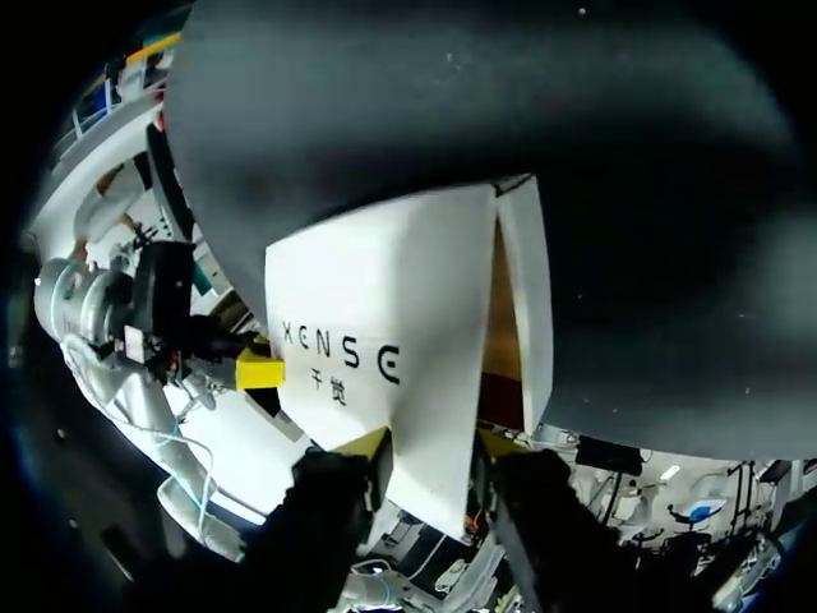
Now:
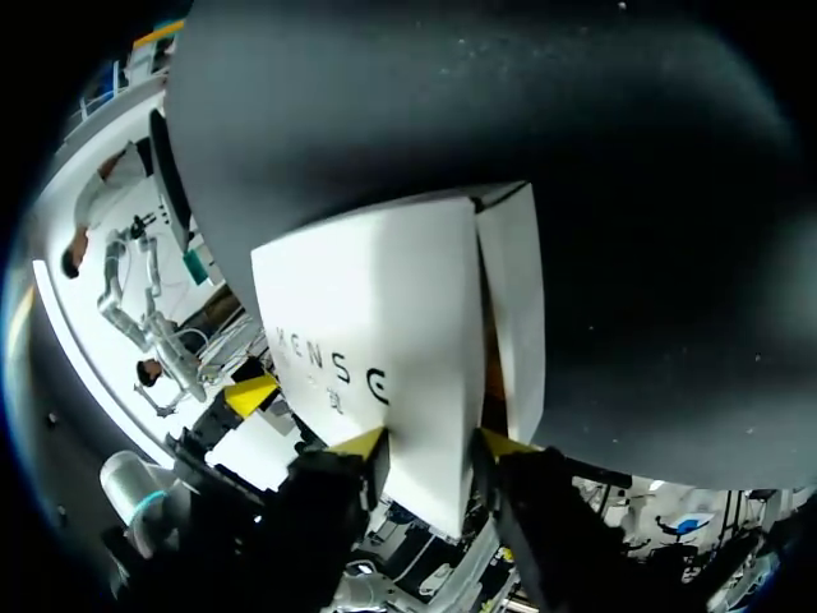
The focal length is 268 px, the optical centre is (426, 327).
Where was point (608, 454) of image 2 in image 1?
[614, 428]
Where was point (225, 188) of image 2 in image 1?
[230, 194]
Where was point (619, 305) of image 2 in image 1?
[609, 275]
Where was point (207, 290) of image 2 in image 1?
[211, 300]
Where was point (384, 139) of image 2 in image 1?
[387, 139]
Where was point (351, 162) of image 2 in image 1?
[357, 161]
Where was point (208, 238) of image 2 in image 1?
[214, 243]
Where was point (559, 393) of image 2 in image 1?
[562, 368]
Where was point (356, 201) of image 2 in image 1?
[363, 196]
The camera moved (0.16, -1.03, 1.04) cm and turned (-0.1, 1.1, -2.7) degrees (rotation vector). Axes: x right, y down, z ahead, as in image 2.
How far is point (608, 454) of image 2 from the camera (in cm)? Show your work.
In image 1: (614, 428)
Lens distortion: too large to triangulate
Estimated depth ≈ 14.7 cm
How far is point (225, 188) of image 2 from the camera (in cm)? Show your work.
In image 1: (230, 194)
Lens distortion: too large to triangulate
Estimated depth ≈ 22.2 cm
